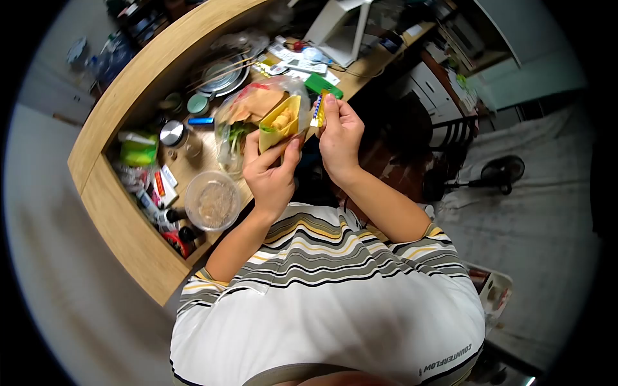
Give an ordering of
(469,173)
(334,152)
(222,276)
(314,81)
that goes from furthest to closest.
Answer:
1. (469,173)
2. (314,81)
3. (222,276)
4. (334,152)

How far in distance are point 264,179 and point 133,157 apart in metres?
0.494

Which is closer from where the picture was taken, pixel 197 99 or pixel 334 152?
pixel 334 152

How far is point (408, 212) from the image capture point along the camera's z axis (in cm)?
32.5

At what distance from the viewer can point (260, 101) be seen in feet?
1.798

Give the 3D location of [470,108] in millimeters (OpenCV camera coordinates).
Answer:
(1366, -658, 1102)

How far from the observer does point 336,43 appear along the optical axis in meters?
0.588

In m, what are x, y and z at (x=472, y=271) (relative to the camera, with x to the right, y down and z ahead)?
(1.111, 0.553, 0.861)

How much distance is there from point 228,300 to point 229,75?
24.20 inches

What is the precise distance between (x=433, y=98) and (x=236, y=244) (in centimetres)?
173.7

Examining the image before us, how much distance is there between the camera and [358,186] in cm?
30.8

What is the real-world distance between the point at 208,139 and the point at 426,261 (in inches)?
26.23

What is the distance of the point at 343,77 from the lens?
0.657 metres

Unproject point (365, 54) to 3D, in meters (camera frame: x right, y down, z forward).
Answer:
(0.245, -0.544, 0.644)

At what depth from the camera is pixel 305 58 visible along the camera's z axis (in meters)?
0.617

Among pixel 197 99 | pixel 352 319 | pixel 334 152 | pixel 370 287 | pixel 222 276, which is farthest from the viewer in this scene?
pixel 197 99

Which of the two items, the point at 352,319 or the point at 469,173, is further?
the point at 469,173

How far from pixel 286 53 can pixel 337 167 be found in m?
0.579

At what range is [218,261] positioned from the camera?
336 millimetres

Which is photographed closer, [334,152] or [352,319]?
[352,319]

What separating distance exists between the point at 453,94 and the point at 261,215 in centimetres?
166.1

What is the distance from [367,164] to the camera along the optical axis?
183.2cm

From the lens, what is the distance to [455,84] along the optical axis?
1073 mm
